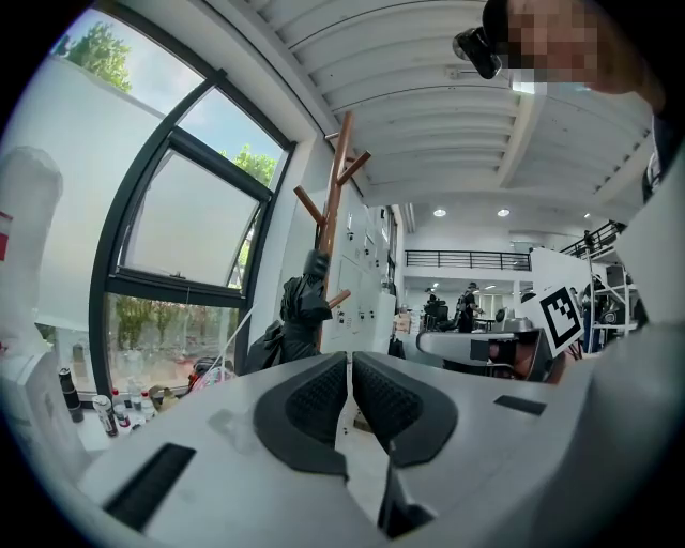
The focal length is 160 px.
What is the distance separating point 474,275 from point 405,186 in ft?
19.167

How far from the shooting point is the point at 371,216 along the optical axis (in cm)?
272.8

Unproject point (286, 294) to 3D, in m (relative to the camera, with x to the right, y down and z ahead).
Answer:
(-0.090, 0.032, 0.239)

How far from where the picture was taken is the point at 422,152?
1.524 metres

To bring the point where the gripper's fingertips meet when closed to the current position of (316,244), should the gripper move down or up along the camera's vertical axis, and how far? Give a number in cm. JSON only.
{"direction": "up", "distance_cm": 11.0}

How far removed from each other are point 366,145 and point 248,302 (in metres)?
2.008

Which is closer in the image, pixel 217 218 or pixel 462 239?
pixel 217 218

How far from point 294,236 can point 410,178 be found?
1.920 m

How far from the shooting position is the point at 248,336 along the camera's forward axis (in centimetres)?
102.5

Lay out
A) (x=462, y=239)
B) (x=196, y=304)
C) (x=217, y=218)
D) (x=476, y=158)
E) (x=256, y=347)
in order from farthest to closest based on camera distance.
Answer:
(x=462, y=239) > (x=476, y=158) > (x=217, y=218) > (x=196, y=304) > (x=256, y=347)

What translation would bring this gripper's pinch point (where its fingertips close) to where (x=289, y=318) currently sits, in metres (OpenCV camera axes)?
(-0.091, 0.013, 0.119)

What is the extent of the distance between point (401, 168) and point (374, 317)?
189.5 centimetres

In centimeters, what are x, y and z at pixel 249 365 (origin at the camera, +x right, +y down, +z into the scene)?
(-13.7, 13.3, 19.6)

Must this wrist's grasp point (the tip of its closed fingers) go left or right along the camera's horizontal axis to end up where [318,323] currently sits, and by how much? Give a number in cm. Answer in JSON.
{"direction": "left", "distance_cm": 5.0}

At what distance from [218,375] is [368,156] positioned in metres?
1.163

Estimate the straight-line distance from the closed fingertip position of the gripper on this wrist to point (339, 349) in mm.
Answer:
849

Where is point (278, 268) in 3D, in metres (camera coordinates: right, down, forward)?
(-0.429, -0.037, 1.003)

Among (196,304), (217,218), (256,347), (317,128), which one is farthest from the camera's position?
(317,128)

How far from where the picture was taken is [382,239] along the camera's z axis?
1.603 meters

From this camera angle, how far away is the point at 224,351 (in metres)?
0.650

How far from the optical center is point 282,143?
122.9cm

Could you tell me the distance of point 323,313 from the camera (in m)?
0.233

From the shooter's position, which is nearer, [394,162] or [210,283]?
[210,283]

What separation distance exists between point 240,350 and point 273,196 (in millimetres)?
1213

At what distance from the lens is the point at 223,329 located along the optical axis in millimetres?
1015

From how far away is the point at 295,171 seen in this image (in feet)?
3.868

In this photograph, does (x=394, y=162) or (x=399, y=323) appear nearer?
(x=394, y=162)
